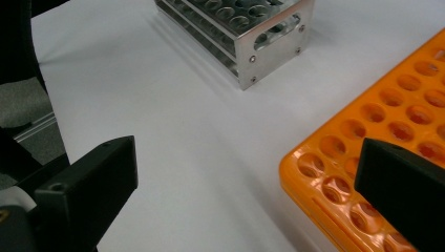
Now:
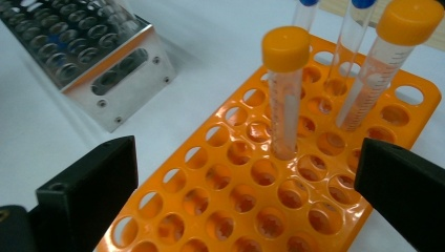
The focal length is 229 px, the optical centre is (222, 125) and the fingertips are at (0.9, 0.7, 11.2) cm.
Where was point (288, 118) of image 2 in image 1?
out of view
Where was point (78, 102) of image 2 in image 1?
[241, 51]
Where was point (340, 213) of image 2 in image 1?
out of view
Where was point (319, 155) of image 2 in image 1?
out of view
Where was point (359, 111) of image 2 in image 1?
out of view
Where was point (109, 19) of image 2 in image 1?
out of view
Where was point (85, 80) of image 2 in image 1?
[256, 32]
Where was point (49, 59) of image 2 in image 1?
[218, 11]
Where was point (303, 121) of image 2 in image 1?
out of view
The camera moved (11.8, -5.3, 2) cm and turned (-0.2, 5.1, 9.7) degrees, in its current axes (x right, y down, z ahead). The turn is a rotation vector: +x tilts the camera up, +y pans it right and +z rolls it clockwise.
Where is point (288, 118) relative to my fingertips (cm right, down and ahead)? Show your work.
Same point in image 1: out of view, so can't triangulate
Estimated depth ≈ 12.8 cm
Right of the camera = (x - centre x) · depth / focal length = (288 - 222) · 12.8 / 229 = 3.7 cm
Down from the camera = (y - centre y) · depth / focal length = (118 - 125) · 12.8 / 229 = -0.4 cm
Offset = (right, down, depth) - fingertips = (3.7, -0.4, 12.8) - (0.9, 0.7, 11.2) = (2.8, -1.1, 1.6) cm
Between the fingers? no
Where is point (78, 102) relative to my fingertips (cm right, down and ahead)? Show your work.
Same point in image 1: (241, 51)
Lens distortion: small
Corrected for the turn = (241, 51) rotated by (0.2, -5.1, -9.7) degrees = (208, 50)
Parallax in x = 208 - 78 = 130 px
Pixels from centre = 208 - 222 = -14 px
Depth = (focal length · move right - pixels from centre · move ahead) / parallax = (229 · 11.8 - (-14) · 2) / 130 = (2702.2 - (-28)) / 130 = 2730.2 / 130 = 21.0 cm
Right of the camera = (x - centre x) · depth / focal length = (78 - 222) · 21.0 / 229 = -13.2 cm
Down from the camera = (y - centre y) · depth / focal length = (102 - 125) · 21.0 / 229 = -2.1 cm
Offset = (right, down, depth) - fingertips = (-13.2, -2.1, 21.0) - (0.9, 0.7, 11.2) = (-14.1, -2.8, 9.8) cm
Between the fingers? no
